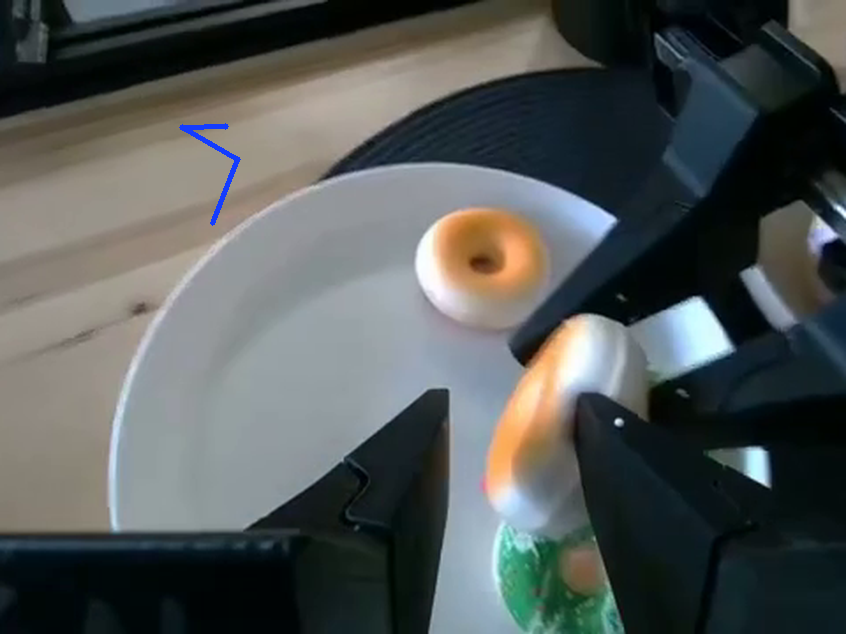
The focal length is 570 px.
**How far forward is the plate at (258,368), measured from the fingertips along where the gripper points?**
8 cm

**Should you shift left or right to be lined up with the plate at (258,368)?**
left

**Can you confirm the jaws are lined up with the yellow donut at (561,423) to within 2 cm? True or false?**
true

